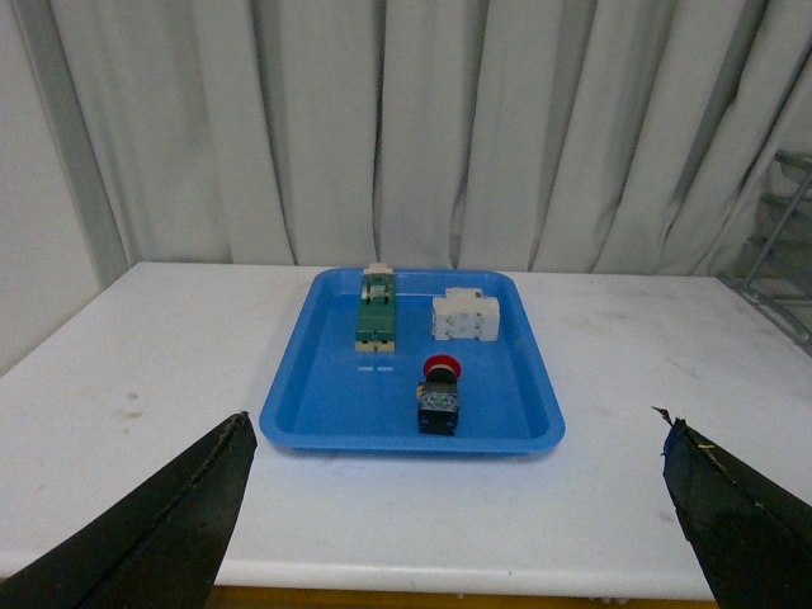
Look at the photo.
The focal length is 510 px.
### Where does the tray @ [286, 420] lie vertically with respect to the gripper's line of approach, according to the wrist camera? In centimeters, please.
down by 24.0 centimetres

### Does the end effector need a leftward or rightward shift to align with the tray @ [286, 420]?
left

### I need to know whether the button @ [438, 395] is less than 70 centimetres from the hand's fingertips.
yep

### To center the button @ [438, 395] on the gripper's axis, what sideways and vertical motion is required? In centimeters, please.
right by 2.1 centimetres / down by 22.5 centimetres

